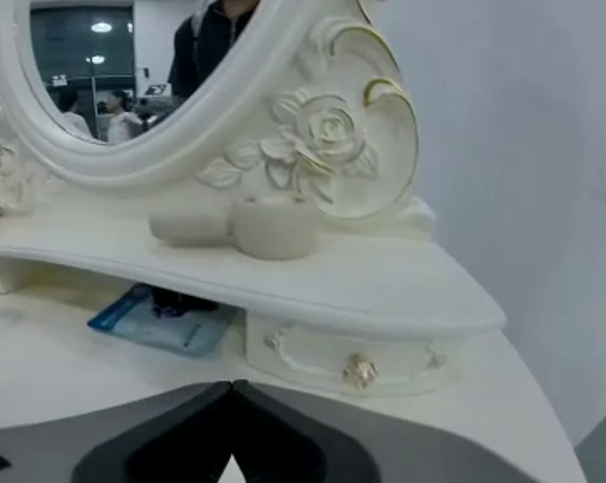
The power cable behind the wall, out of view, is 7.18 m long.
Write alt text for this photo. A robot gripper's view of an ornate off-white vanity with a mirror and a pale object on its ledge.
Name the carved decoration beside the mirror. A rose with leaves
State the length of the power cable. 7.18 m
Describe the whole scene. An ornate off-white dressing table with an oval mirror stands against a pale wall. A pale object with a rounded body and a handle-like part rests on its upper ledge, and a blue packet lies beneath the ledge. Dark gripper parts show at the bottom, and the mirror reflects people in a room with ceiling lights.
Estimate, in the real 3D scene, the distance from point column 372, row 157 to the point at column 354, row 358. Somewhere around 17.2 centimeters.
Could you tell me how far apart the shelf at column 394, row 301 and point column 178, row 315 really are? About 21.3 centimeters.
